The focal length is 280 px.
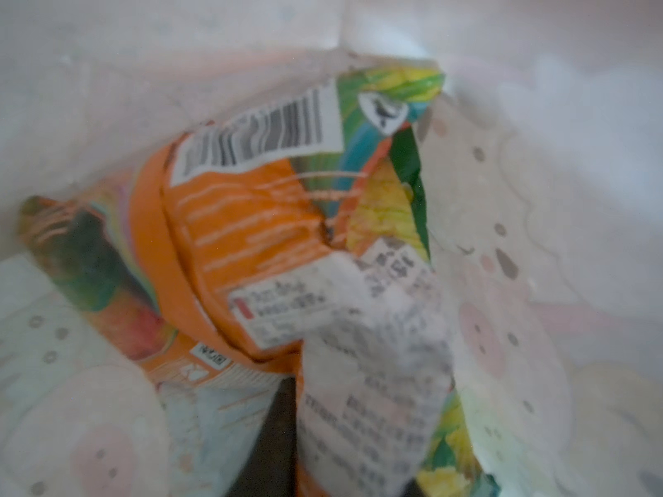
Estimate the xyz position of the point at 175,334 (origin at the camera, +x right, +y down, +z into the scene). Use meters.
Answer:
(-0.044, 0.022, 0.077)

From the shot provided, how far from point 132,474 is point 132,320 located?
0.069m

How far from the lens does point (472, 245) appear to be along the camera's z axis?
2.98 inches

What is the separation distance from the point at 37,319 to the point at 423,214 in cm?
13.4

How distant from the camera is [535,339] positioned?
0.070 metres

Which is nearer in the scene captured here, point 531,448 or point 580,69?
point 580,69

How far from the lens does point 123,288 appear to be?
0.071m

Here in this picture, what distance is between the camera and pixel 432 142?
0.071 meters

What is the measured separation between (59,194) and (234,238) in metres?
0.067

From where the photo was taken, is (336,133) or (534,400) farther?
(534,400)

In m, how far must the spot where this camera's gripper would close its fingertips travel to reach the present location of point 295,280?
0.060

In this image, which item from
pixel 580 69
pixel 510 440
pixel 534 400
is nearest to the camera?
pixel 580 69

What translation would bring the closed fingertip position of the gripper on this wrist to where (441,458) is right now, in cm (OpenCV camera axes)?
(4.5, 2.6, 1.1)

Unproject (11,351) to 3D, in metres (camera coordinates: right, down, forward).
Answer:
(-0.100, 0.030, 0.085)

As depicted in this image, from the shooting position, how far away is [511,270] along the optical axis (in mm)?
68

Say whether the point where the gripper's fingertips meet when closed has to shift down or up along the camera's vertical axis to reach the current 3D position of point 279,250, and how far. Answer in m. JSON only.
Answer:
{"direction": "up", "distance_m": 0.047}

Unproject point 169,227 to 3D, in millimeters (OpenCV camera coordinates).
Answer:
(-35, -4, 59)

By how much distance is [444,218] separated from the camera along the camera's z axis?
0.084 meters

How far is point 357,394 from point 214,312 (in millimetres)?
34

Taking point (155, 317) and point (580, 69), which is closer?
point (580, 69)

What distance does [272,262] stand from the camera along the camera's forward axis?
54 mm

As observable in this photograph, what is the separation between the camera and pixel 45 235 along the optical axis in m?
0.072

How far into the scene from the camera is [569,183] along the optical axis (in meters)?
0.046

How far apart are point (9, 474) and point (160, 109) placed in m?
0.109

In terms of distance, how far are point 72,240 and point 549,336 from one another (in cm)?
12.0

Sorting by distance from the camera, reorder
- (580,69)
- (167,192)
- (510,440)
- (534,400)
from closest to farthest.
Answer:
(580,69) < (167,192) < (534,400) < (510,440)

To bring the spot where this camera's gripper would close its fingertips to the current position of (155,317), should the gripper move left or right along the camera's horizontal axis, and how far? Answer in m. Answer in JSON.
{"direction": "left", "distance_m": 0.043}
